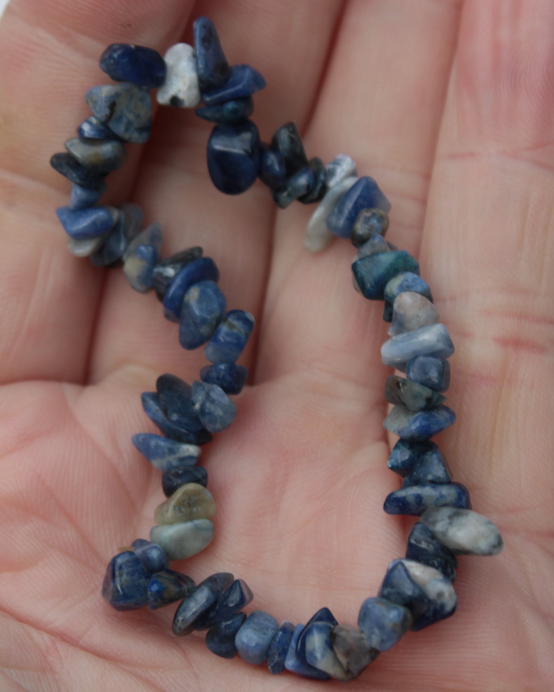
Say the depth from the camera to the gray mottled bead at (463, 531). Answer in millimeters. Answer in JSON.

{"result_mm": 96}

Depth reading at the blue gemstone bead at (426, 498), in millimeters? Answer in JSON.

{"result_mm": 99}

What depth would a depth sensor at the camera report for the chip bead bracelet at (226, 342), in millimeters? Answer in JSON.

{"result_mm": 112}

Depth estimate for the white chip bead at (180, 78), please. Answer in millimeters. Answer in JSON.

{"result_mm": 110}

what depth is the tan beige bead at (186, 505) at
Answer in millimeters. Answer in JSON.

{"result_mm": 105}

